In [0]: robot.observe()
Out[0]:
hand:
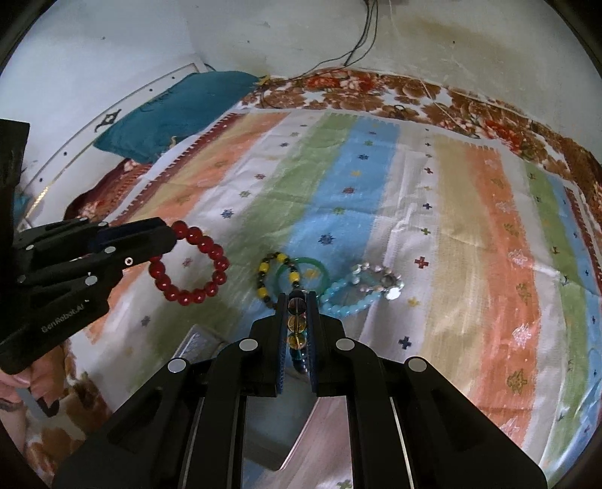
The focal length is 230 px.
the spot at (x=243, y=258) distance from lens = 339 millimetres
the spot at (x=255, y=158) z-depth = 506 millimetres
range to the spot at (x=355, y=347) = 77 millimetres
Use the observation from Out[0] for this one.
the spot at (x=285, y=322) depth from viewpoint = 96 millimetres
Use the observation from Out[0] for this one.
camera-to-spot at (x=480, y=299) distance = 237 millimetres
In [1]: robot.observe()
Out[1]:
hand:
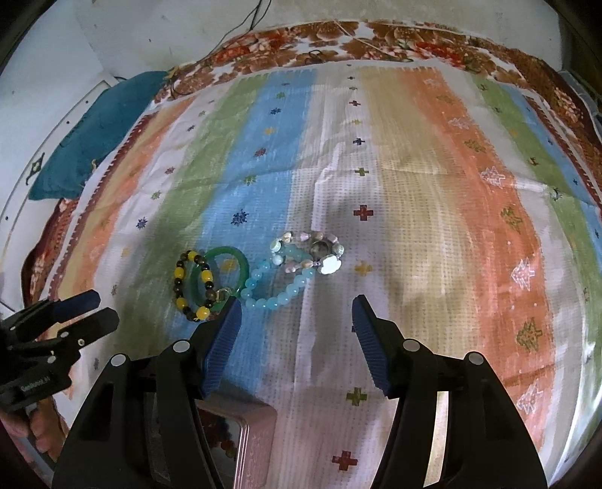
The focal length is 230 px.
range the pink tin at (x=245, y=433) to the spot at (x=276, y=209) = 221 millimetres
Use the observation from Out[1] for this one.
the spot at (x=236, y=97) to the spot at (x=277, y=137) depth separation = 108 millimetres
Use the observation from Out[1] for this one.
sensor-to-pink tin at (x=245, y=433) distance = 104 millimetres
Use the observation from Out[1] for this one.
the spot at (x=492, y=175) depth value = 219 millimetres
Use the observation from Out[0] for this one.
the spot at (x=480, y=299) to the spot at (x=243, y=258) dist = 347 millimetres
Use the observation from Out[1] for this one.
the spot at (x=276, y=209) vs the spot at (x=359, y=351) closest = the spot at (x=359, y=351)
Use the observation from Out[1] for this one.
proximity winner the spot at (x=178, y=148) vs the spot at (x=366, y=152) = the spot at (x=366, y=152)
